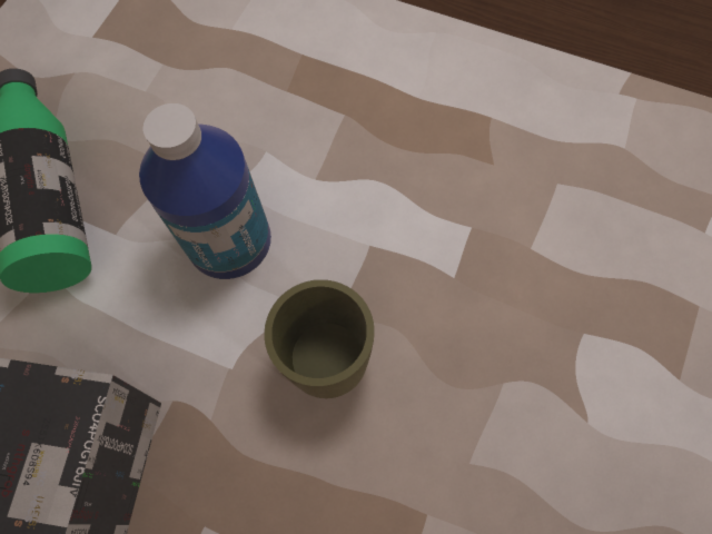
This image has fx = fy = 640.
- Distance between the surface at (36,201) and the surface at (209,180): 15.8 cm
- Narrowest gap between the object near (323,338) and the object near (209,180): 5.6 cm
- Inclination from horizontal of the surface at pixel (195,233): 90°
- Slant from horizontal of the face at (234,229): 90°
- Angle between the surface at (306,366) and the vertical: 90°
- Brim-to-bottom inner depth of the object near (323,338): 6.5 cm
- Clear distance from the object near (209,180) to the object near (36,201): 6.6 cm
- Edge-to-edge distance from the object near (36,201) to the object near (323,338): 15.4 cm
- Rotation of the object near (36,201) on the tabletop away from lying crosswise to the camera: 71°
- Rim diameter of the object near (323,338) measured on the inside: 6.0 cm
